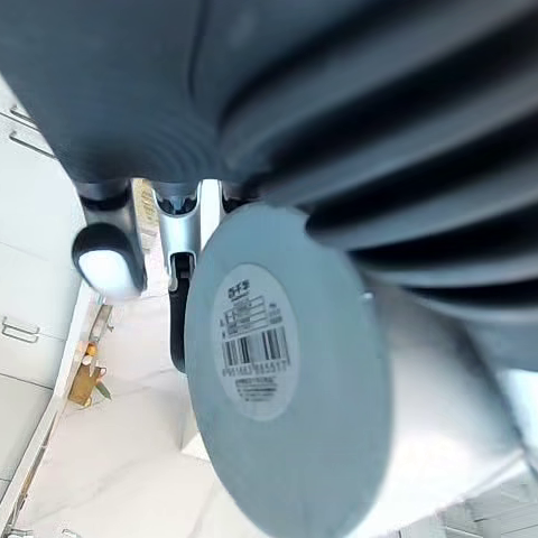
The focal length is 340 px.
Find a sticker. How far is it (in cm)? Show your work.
Pixel: (254, 335)
Endpoints: (248, 263), (262, 420)
Apparent size = sqrt((262 - 248)^2 + (420 - 263)^2) = 158 px
True size ≈ 4.0 cm
Depth = focal length * true size / apparent size = 340 * 4.0 / 158 = 8.6 cm
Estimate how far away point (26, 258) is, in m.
1.188
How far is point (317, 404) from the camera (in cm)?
7.1
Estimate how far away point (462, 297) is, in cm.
5.5
